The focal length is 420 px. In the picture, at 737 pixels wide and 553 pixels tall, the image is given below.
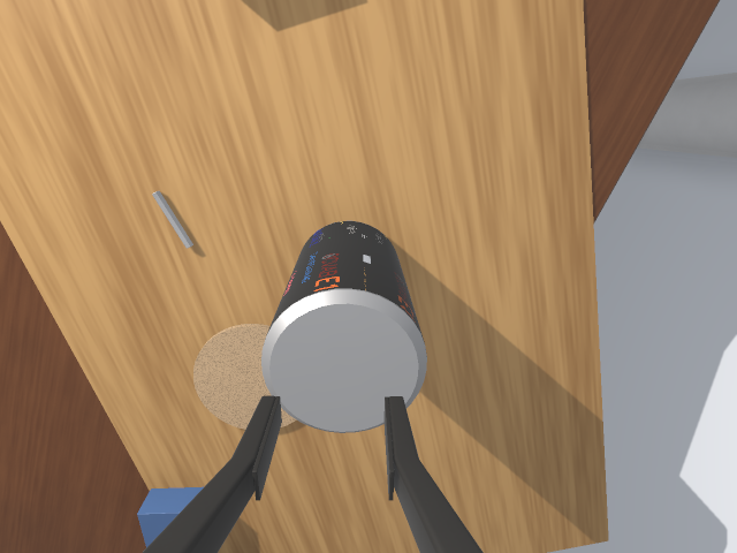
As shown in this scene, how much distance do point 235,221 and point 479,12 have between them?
18.5 cm

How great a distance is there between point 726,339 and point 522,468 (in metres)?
0.270

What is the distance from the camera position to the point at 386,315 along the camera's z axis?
157 millimetres

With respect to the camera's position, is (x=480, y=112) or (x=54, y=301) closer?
(x=480, y=112)

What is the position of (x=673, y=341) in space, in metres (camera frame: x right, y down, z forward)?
(0.351, 0.075, 0.488)

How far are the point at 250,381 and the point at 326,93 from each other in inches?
7.84

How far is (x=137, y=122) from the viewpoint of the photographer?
245 mm

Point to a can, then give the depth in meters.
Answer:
(344,332), 0.159 meters

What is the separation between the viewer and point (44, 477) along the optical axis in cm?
33.5

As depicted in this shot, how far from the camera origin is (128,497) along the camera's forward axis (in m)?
0.344

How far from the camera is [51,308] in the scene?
283 millimetres

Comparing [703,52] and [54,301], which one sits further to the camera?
[703,52]

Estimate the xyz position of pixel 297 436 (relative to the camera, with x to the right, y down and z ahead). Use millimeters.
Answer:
(-54, 123, 326)

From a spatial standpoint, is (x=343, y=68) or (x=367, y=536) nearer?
(x=343, y=68)

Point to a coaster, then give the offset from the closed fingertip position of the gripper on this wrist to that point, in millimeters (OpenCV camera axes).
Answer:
(234,375), offset (-84, 29, 169)

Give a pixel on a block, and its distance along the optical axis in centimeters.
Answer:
(162, 509), 32.1 centimeters

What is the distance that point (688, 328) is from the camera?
47.5cm

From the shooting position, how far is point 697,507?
40.5cm

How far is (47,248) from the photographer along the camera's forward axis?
0.883 ft

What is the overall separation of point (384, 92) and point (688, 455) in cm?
46.5
